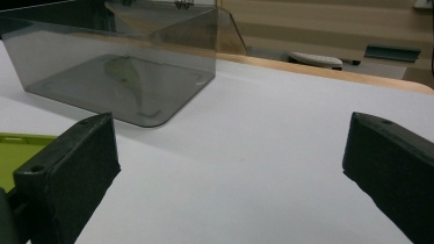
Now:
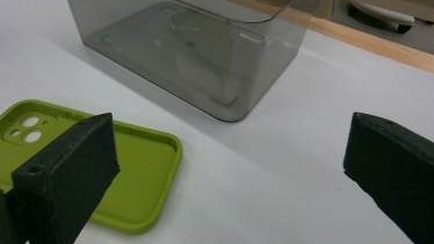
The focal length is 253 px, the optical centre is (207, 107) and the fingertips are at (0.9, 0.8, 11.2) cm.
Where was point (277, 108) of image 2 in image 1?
[197, 114]
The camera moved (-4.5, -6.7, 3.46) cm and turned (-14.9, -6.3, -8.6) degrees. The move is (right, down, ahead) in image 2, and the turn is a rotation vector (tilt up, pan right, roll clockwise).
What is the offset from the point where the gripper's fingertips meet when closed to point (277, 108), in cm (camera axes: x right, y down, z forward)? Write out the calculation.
In image 1: (197, 114)
Lens distortion: small
Corrected for the turn = (197, 114) rotated by (14.9, 6.3, 8.6) degrees = (229, 48)
Disparity in y = 48 − 108 = -60 px
Pixels from centre = 48 − 107 = -59 px
Depth = (focal length × move down − pixels from centre × move ahead) ÷ disparity = (253 × (-6.7) − (-59) × 3.46) ÷ (-60) = (-1695.1 − (-204.14)) ÷ (-60) = -1490.96 ÷ (-60) = 24.8 cm
Right of the camera = (x − centre x) × depth ÷ focal length = (277 − 207) × 24.8 ÷ 253 = 6.9 cm
Down from the camera = (y − centre y) × depth ÷ focal length = (108 − 107) × 24.8 ÷ 253 = 0.1 cm
From the fingertips = (right, down, depth) − fingertips = (6.9, 0.1, 24.8) − (0.9, 0.8, 11.2) = (6.0, -0.7, 13.6) cm
Is that point where the fingertips would close? no
